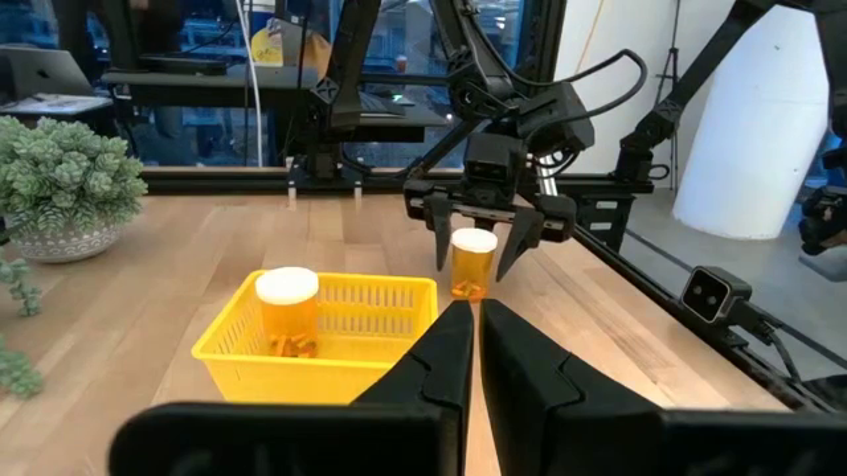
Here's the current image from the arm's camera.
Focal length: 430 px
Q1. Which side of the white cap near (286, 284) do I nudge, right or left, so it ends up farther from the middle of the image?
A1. right

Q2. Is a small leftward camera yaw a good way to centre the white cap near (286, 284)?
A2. yes

